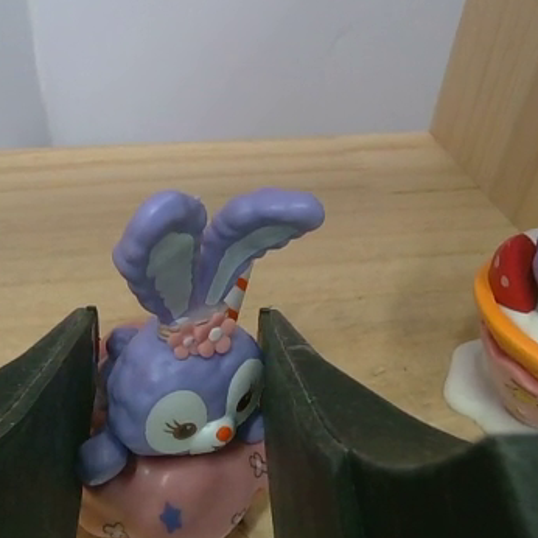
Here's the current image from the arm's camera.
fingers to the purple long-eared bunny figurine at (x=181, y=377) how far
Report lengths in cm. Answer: 3.3
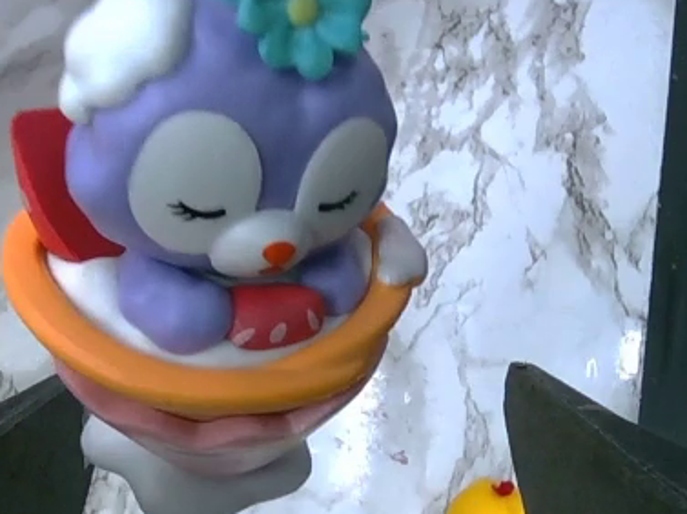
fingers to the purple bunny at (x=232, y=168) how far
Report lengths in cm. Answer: 8.6
